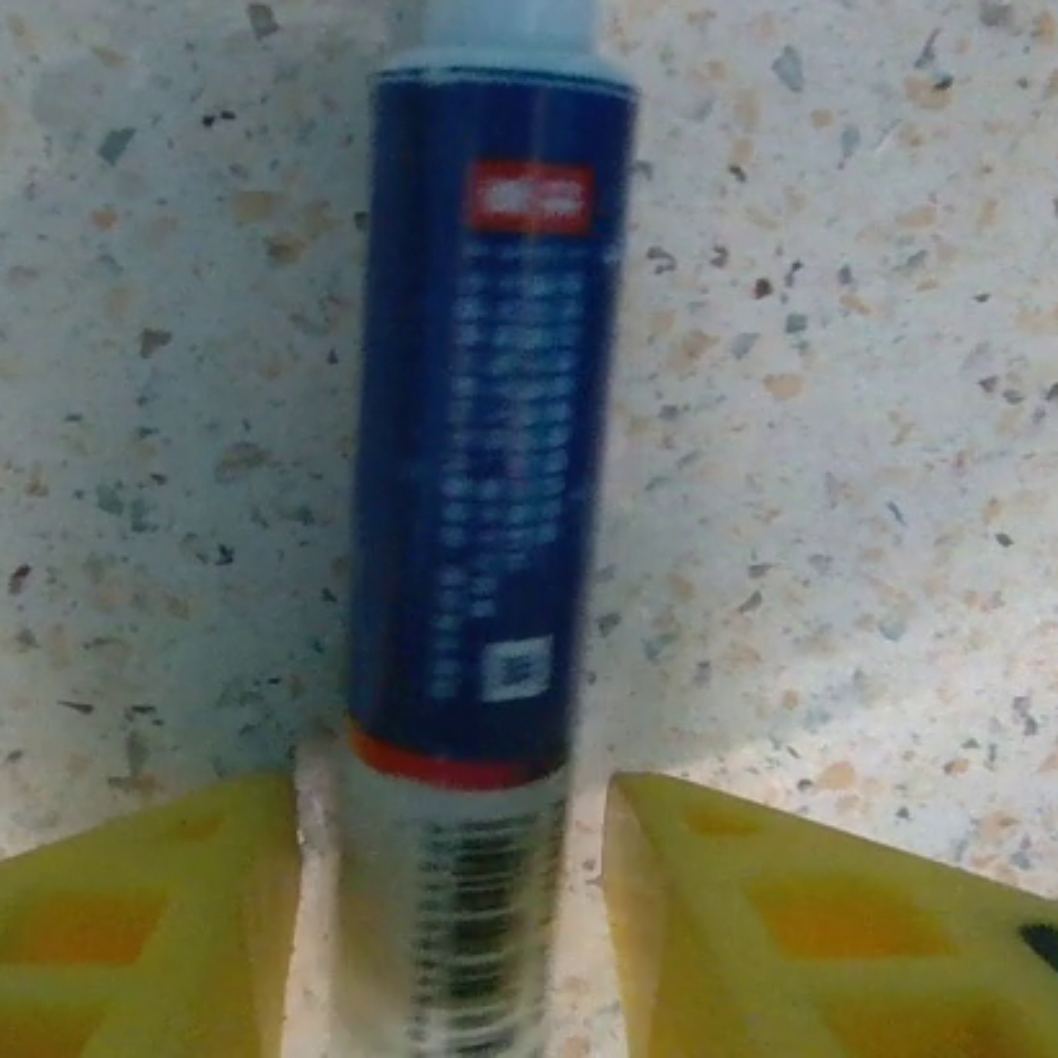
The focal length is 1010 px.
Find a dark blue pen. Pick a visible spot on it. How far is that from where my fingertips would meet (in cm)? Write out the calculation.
Where the fingertips would meet: pixel (449, 824), depth: about 9.3 cm
Dark blue pen: pixel (489, 414), depth: about 6.9 cm
Ahead = object depth - fingertip depth = 6.9 - 9.3 = -2.4 cm
Right of the fingertips: about 0.2 cm
Down from the fingertips: about -3.7 cm
Straight-line distance = sqrt(ahead^2 + right^2 + down^2) = sqrt((-2.4)^2 + 0.2^2 + (-3.7)^2) = 4.4 cm
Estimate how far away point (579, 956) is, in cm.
10.5
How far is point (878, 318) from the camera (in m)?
0.09
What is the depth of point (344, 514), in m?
0.09
